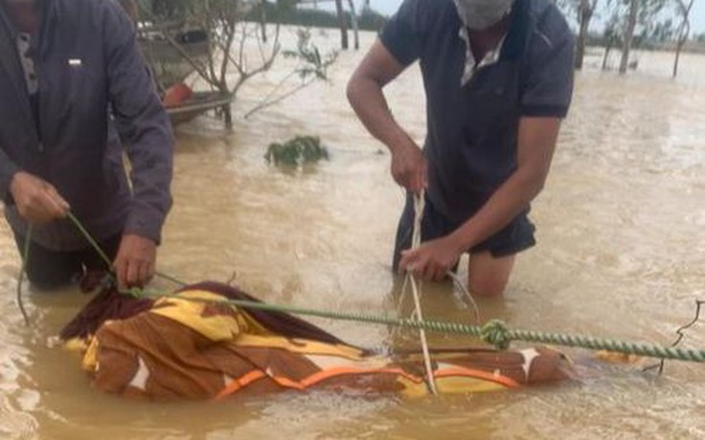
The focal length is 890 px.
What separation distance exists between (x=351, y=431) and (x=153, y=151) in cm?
127

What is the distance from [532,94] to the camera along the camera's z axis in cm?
339

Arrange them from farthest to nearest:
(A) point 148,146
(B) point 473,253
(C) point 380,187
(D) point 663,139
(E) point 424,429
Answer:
(D) point 663,139 → (C) point 380,187 → (B) point 473,253 → (A) point 148,146 → (E) point 424,429

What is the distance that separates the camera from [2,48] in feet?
10.8

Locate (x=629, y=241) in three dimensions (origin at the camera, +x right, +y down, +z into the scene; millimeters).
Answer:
(1666, 129, 5363)

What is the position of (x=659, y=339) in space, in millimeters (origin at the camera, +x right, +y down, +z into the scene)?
(1295, 503, 3768)

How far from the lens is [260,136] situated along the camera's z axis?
887cm

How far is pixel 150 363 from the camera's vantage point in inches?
109

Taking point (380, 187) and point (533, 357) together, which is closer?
point (533, 357)

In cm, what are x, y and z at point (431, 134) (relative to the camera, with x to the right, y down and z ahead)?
(36, -39, 402)

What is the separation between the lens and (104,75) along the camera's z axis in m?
3.44

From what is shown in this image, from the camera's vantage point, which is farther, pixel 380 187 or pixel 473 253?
pixel 380 187

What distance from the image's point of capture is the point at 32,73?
11.0 ft

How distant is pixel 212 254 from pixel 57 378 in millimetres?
1686

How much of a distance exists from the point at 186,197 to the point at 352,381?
127 inches

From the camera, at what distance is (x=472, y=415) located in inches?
111

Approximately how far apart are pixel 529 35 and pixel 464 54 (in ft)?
1.01

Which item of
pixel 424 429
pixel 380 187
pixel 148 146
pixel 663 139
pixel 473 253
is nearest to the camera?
pixel 424 429

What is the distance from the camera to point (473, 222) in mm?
3297

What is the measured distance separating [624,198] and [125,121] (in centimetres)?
442

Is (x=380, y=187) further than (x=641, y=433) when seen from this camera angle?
Yes

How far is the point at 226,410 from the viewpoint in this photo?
276 centimetres

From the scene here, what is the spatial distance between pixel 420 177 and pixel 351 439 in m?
1.19
